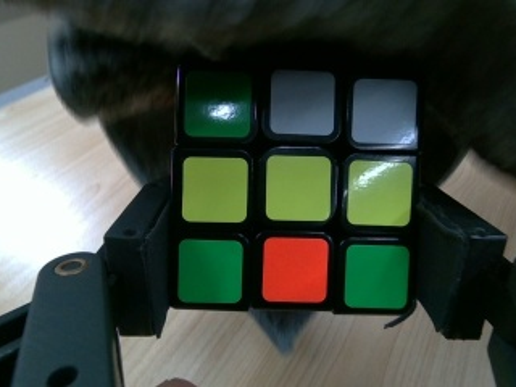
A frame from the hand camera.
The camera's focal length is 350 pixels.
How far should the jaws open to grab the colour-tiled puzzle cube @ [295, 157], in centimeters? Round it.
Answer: 6 cm wide.
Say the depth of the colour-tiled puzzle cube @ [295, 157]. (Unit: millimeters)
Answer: Around 84 mm.
